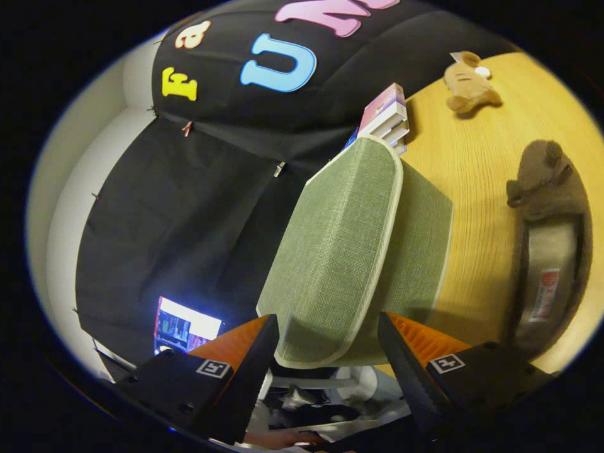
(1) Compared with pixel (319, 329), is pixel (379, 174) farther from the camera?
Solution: Yep
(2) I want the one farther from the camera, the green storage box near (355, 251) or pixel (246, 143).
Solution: It would be pixel (246, 143).
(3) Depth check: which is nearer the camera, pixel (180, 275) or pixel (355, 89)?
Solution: Pixel (355, 89), by the look of it.
